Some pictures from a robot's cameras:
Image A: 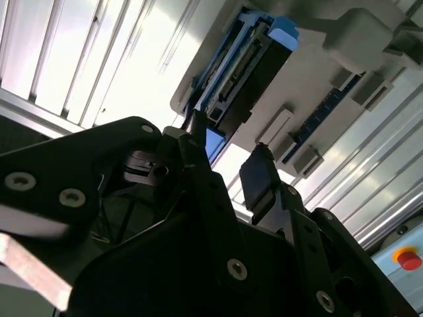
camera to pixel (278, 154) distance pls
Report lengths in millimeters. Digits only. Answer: 335
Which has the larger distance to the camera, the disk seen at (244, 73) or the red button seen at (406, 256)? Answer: red button
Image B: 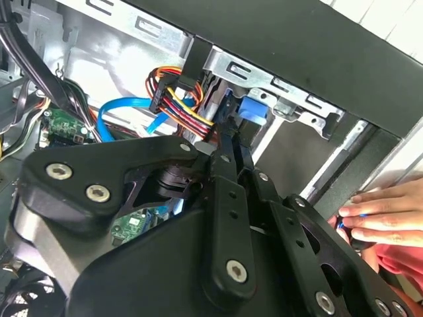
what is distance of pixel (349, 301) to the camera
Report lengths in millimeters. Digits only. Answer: 83
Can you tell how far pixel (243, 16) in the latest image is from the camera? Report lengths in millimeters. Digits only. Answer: 115
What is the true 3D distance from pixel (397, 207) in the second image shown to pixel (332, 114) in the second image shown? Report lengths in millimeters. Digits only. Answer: 281
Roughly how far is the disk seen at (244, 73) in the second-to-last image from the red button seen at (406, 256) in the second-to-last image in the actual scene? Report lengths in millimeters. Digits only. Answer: 416
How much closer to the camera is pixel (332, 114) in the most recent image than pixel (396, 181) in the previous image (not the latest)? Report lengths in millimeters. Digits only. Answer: 235
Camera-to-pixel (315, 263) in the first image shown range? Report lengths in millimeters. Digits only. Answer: 77
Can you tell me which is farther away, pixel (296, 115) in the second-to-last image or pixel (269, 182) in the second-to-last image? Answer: pixel (296, 115) in the second-to-last image
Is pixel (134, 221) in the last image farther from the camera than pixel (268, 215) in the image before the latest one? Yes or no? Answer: Yes.
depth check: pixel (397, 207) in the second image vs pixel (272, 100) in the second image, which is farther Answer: pixel (397, 207) in the second image
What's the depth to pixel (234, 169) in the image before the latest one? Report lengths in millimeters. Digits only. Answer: 374
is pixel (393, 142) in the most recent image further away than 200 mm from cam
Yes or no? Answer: No.
